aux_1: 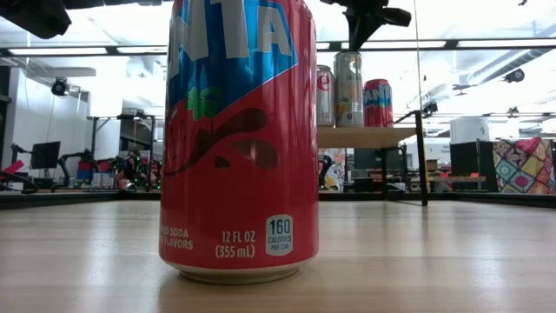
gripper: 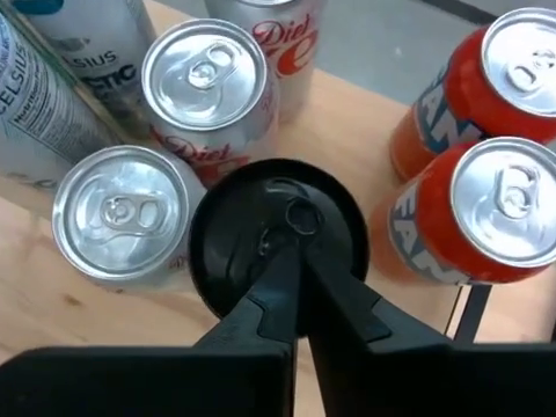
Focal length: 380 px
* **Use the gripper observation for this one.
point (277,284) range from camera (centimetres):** 8.1
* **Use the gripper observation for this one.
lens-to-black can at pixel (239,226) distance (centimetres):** 11.8
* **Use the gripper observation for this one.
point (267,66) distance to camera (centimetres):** 16.3
